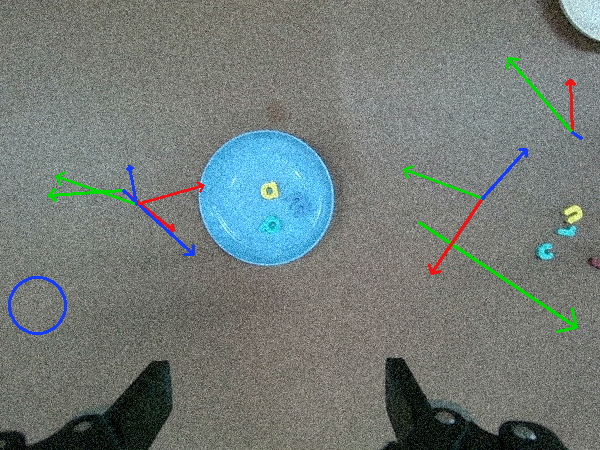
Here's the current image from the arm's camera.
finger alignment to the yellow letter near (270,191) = 3.9 cm to the left and 8.4 cm up
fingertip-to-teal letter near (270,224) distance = 39.8 cm
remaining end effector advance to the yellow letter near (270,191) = 39.3 cm
